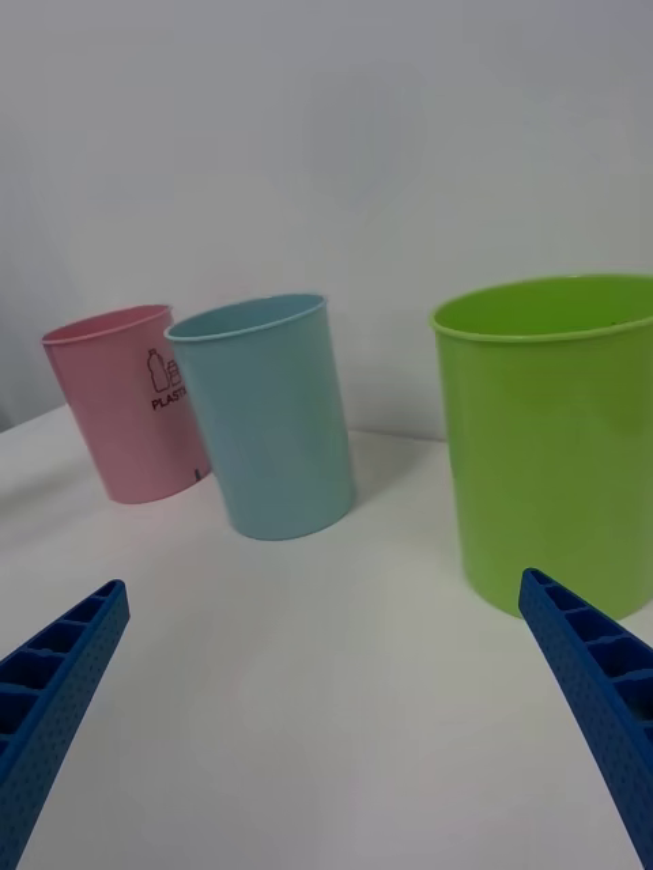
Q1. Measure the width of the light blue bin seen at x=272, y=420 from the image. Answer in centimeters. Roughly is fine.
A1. Approximately 14 centimetres

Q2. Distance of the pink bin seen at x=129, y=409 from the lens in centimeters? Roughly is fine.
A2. Approximately 62 centimetres

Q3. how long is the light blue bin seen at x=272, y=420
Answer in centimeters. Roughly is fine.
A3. Approximately 26 centimetres

